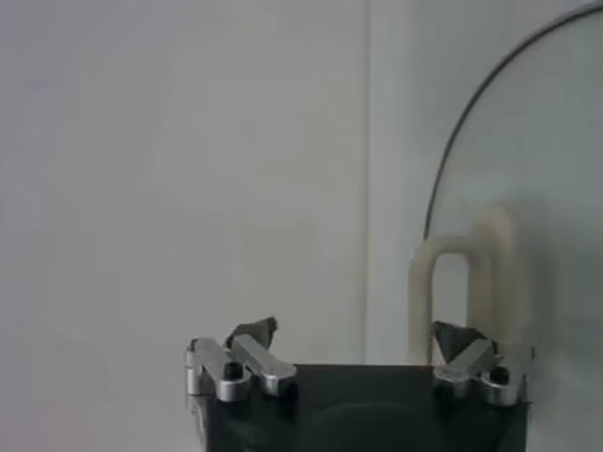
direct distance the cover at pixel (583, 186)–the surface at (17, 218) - 24.1 inches.
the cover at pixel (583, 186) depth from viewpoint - 6.8 inches.
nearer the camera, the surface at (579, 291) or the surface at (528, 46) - The surface at (579, 291).
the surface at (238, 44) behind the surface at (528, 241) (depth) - 12.1 inches.
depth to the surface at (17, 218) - 21.4 inches.
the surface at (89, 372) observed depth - 21.9 inches.
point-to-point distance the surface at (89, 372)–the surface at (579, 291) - 22.9 inches.
